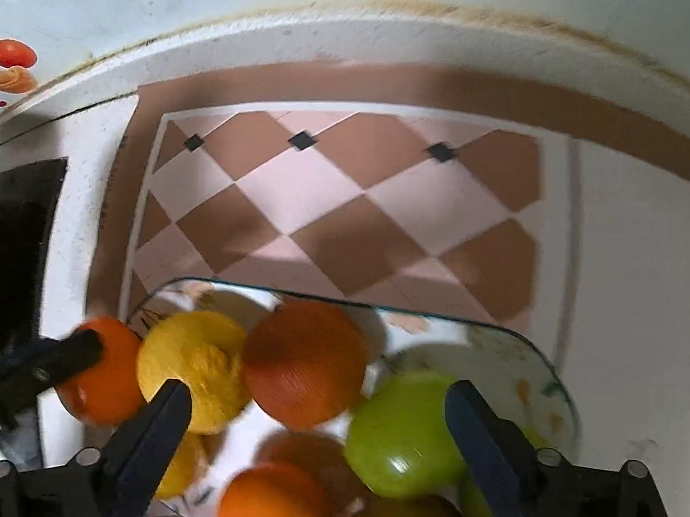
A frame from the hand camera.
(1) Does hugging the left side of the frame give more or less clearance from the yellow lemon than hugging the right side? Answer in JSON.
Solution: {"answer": "less"}
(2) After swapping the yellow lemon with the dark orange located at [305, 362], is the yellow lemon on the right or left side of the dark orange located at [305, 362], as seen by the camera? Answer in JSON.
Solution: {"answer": "right"}
